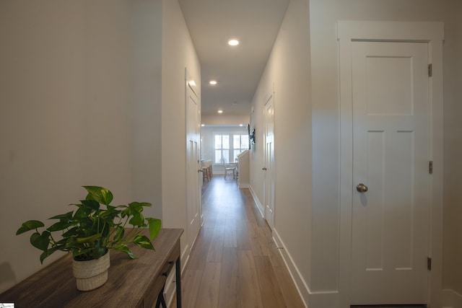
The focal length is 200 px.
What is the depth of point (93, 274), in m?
0.66
